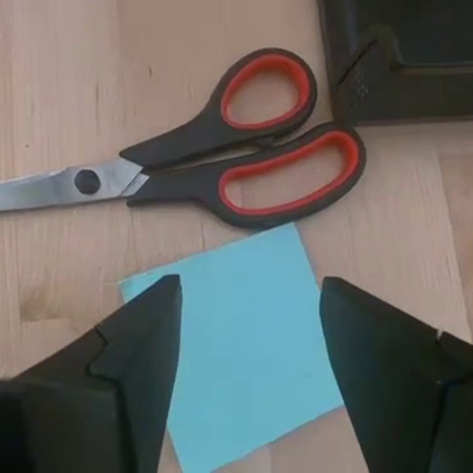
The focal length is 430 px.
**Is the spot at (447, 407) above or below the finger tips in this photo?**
Below.

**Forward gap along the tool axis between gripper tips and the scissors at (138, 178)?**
About 7.8 centimeters.

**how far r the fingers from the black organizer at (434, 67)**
About 11.1 centimeters.

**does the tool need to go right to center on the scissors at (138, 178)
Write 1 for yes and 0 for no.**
0

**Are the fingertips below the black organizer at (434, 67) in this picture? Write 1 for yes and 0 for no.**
1.

